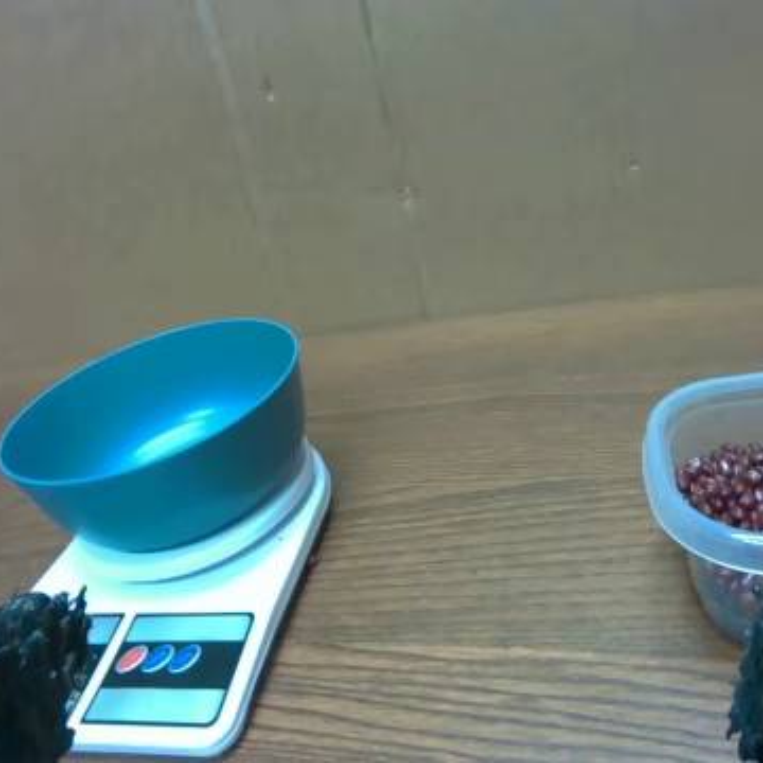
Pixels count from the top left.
Q1. which direction should the gripper slide sideways so it gets closer to the white kitchen scale @ column 187, row 605?
A1. left

Q2. Which sideways move, left or right, gets the gripper away from the blue bowl @ column 179, row 465?
A2. right

Q3. Picture the gripper moving 0.4 meters forward the way it points: would its fingertips end up short of the white kitchen scale @ column 187, row 605? (Y/N)
A3. N

Q4. Starting from the white kitchen scale @ column 187, row 605, which way in the image do you go to reach the blue bowl @ column 179, row 465: up or down?
A4. up

